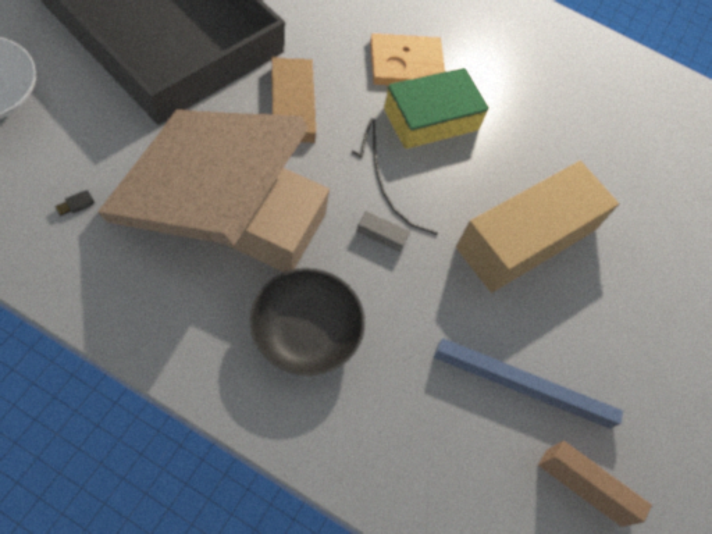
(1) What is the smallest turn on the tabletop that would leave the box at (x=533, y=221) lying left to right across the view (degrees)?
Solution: approx. 33 deg
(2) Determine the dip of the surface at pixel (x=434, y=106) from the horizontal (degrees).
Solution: approx. 0 deg
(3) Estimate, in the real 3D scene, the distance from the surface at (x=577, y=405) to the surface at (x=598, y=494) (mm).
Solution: approx. 83 millimetres
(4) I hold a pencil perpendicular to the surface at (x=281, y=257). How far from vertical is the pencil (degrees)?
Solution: approx. 90 deg
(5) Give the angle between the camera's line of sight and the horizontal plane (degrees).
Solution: approx. 63 deg
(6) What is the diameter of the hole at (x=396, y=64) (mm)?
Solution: approx. 26 millimetres
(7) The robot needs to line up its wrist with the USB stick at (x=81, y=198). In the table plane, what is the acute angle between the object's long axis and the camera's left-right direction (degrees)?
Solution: approx. 34 deg
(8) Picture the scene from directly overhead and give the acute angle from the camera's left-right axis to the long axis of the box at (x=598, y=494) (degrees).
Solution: approx. 36 deg
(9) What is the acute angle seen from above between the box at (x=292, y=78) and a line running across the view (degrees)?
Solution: approx. 86 deg
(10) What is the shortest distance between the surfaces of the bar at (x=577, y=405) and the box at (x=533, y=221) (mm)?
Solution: approx. 78 millimetres
